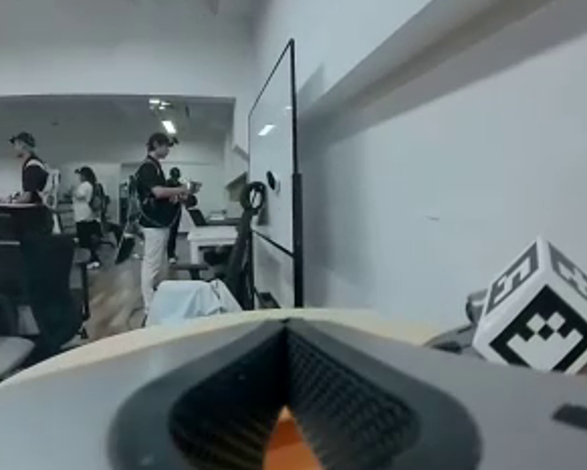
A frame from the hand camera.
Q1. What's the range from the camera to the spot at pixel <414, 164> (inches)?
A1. Around 36.3 in.

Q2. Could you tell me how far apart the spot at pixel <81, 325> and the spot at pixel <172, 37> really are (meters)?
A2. The distance is about 2.910 m.

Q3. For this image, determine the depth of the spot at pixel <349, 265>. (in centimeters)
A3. Roughly 140.4 cm from the viewpoint.

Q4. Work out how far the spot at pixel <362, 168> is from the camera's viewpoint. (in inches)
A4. Its depth is about 48.9 in.

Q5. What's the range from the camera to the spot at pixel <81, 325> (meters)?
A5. It's 1.405 m away.

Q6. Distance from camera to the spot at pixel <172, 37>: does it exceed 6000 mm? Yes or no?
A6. No.

